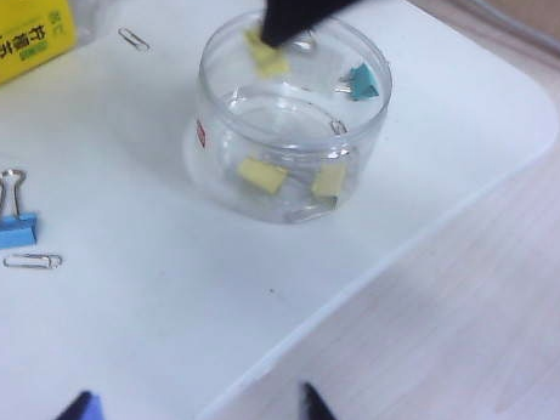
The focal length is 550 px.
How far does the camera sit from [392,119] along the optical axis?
358 mm

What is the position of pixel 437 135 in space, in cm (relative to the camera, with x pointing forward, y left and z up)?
(35.5, -10.0, 4.8)

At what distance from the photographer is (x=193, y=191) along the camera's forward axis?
12.01 inches

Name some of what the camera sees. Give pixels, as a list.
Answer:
- box [220, 132]

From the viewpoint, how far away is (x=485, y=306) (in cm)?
35.7

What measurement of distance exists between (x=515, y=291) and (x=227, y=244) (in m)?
0.197

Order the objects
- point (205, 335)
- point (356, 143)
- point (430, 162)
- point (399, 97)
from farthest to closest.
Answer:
1. point (399, 97)
2. point (430, 162)
3. point (356, 143)
4. point (205, 335)

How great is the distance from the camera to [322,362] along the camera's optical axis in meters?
0.323

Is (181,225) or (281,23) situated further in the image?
(181,225)

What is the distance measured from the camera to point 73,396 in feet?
0.781

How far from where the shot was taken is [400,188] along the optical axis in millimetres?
326

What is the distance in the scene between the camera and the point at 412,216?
1.035 feet

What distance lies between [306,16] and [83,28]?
0.195 metres

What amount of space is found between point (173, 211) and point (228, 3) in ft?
0.625

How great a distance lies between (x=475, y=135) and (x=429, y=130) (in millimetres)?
30

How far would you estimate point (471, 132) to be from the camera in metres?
0.359

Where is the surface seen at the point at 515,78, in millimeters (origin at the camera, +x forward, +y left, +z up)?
(396, -166, 93)

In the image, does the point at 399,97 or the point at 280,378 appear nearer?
the point at 280,378
